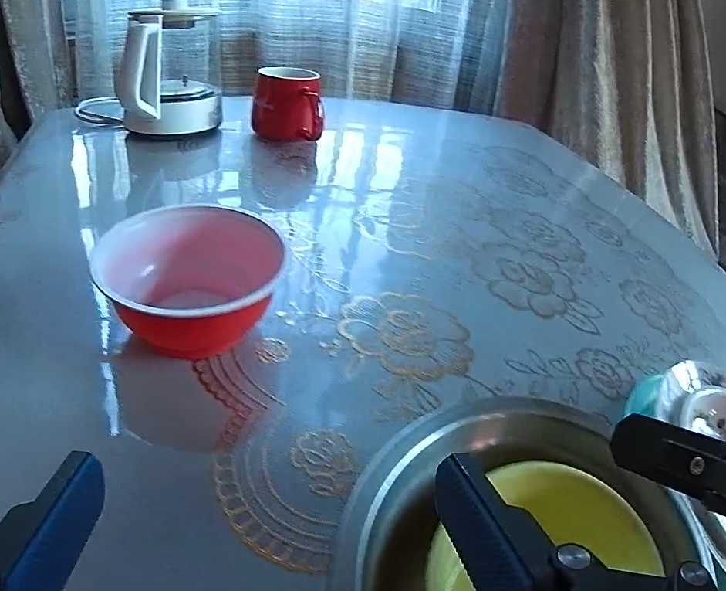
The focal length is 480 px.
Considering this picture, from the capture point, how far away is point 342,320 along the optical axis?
1.030ft

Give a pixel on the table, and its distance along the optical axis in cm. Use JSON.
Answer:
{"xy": [427, 218], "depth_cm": 46.3}

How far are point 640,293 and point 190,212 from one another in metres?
0.439

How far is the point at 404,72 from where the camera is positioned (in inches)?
43.15

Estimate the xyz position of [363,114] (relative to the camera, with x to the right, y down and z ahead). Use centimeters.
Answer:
(0.9, -29.7, 74.7)

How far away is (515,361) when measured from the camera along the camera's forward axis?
0.314 metres

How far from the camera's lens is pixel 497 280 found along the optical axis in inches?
15.63

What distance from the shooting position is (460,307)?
353 mm

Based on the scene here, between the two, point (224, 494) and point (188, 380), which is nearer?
point (224, 494)

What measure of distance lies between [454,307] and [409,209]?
152 millimetres

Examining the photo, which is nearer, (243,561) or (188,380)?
(243,561)

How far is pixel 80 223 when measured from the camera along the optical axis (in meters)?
0.352

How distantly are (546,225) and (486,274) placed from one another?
17.0 centimetres

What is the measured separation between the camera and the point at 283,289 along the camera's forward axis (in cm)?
32.8

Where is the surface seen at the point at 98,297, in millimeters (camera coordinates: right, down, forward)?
(-176, -1, 284)

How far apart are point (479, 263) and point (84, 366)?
32.4 cm

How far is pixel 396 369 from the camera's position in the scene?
287mm

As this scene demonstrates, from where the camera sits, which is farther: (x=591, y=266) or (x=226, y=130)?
(x=226, y=130)
